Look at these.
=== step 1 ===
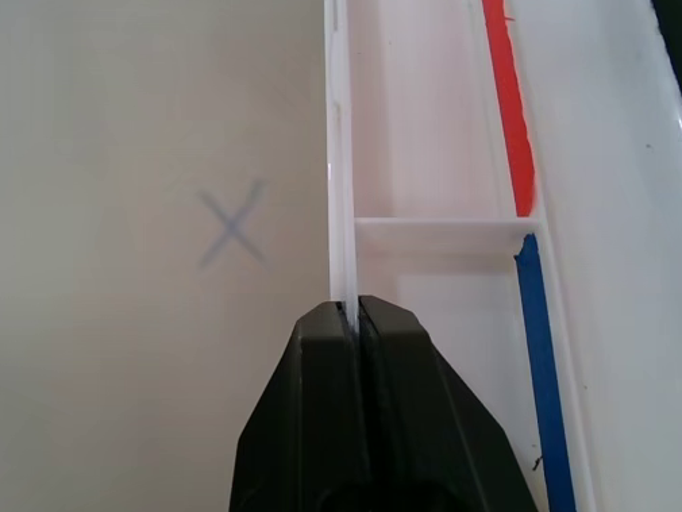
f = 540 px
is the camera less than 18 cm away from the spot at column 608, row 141 Yes.
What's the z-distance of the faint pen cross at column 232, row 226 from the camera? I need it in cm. Measured from the camera, the faint pen cross at column 232, row 226 is 15 cm away.
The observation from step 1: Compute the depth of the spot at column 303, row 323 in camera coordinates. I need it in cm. The distance between the lens and the spot at column 303, row 323 is 8 cm.
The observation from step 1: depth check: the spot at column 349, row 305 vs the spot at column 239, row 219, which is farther Looking at the spot at column 349, row 305 and the spot at column 239, row 219, the one further back is the spot at column 239, row 219.
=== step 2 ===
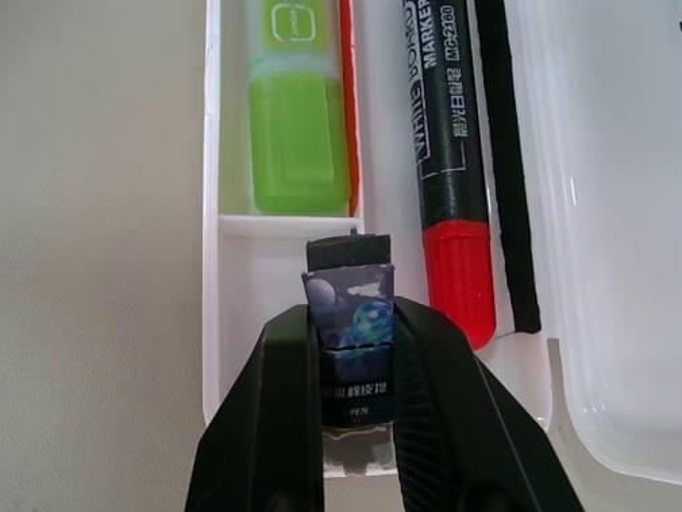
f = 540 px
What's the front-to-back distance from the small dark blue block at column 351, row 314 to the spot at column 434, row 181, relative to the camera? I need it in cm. Compared with the small dark blue block at column 351, row 314, the spot at column 434, row 181 is farther from the lens by 5 cm.
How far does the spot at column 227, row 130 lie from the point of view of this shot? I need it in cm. The z-distance from the camera to the spot at column 227, row 130 is 15 cm.
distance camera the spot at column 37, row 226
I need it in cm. The range from the camera to the spot at column 37, row 226 is 14 cm.
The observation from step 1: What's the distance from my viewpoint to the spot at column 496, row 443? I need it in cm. The camera sees the spot at column 496, row 443 at a depth of 6 cm.
